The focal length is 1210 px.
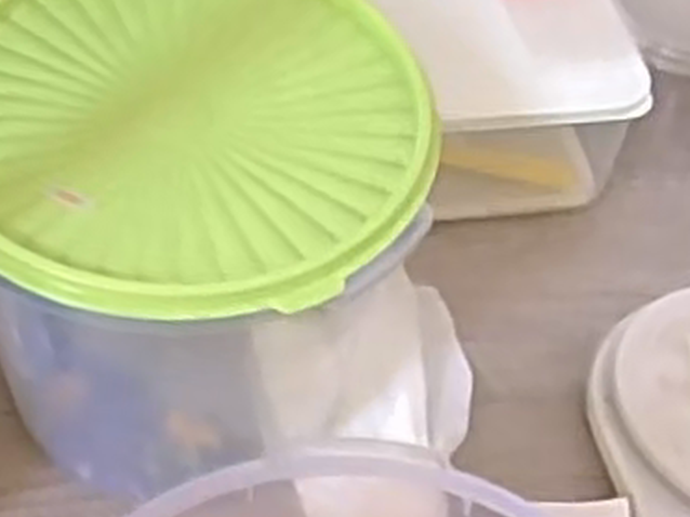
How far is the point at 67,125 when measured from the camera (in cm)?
48.9

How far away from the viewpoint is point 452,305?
2.208 feet

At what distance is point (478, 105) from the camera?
63.7 centimetres

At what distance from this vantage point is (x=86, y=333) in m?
0.574

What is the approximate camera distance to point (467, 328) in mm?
667

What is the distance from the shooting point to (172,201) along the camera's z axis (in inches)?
18.13

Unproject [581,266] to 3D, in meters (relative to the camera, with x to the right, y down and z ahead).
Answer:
(0.129, 0.004, 0.698)

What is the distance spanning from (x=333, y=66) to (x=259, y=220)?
9.6 cm

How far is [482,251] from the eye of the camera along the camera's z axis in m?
0.700

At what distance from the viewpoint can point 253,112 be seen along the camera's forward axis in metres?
0.499

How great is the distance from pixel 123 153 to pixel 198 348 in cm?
15.2

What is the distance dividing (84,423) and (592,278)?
11.65 inches

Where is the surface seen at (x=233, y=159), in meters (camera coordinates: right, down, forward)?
(-0.045, -0.040, 0.480)

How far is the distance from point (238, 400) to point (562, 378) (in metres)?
0.171

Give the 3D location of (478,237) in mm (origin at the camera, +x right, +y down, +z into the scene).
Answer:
(74, -13, 707)

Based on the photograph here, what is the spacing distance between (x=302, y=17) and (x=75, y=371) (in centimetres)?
19.8

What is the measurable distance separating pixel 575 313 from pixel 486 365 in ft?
0.201

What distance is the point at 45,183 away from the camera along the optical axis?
46.1cm
